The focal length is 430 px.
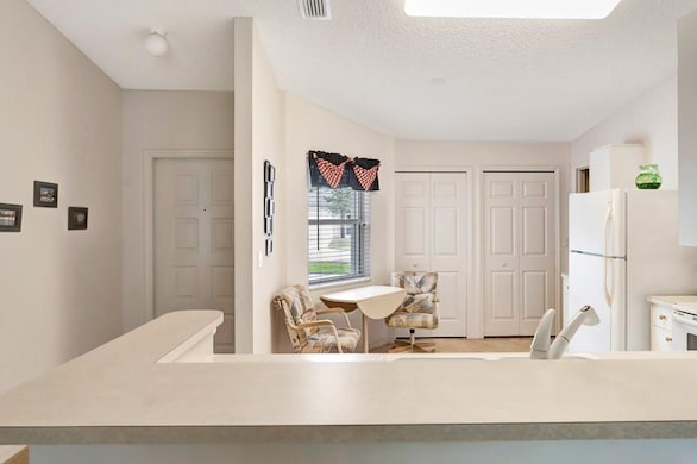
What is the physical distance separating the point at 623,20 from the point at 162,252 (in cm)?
385

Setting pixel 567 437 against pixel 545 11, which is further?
pixel 545 11

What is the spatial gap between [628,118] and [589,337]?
83.7 inches

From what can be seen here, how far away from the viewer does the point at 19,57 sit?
2.51 metres

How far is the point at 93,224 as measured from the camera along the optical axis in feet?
11.0

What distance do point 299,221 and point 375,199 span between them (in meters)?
1.18

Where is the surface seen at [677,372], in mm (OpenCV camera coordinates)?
(725, 311, 938)

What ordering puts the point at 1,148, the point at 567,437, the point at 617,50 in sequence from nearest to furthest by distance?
the point at 567,437 → the point at 1,148 → the point at 617,50

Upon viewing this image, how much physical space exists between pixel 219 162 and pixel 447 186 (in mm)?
2653

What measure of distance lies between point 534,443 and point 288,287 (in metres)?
2.96

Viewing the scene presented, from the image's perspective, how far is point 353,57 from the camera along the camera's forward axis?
122 inches

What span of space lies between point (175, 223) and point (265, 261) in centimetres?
129

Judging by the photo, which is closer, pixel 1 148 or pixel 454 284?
pixel 1 148

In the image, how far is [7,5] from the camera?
2394 mm

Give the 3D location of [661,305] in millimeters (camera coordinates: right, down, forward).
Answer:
(2079, 485, 2829)

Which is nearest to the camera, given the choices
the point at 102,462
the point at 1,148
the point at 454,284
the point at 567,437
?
the point at 567,437

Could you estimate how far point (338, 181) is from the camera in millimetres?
4291

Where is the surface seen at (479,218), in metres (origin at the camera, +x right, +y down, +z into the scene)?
(1.56, -0.16, 5.11)

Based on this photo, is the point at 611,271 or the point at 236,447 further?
the point at 611,271

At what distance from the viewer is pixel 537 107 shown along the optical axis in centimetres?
411

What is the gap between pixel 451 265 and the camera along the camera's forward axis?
5.14 meters

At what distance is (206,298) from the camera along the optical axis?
3.87 metres

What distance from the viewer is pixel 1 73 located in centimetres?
237
